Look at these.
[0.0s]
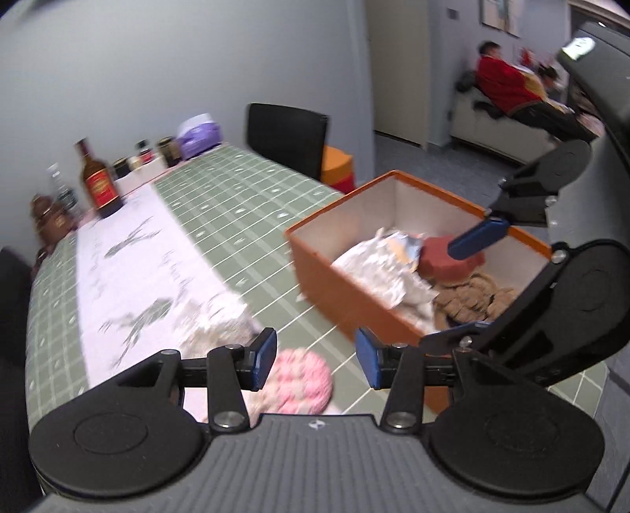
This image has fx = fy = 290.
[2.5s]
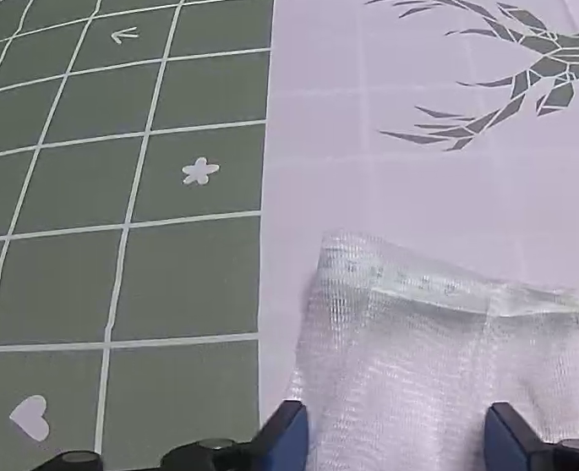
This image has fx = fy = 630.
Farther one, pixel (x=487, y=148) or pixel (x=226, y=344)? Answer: pixel (x=487, y=148)
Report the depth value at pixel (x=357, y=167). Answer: roughly 22.4 cm
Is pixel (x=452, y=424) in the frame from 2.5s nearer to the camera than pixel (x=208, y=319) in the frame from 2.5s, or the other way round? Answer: pixel (x=452, y=424) in the frame from 2.5s
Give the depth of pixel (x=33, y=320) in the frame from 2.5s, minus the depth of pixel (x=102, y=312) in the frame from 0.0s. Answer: -24.4 cm
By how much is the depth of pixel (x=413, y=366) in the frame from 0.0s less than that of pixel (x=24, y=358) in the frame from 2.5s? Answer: 10.7 cm
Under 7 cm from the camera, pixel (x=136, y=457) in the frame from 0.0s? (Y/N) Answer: Y
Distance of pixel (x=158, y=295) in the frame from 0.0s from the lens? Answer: roughly 46.0 cm
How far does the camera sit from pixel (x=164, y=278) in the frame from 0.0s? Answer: roughly 49.0 cm
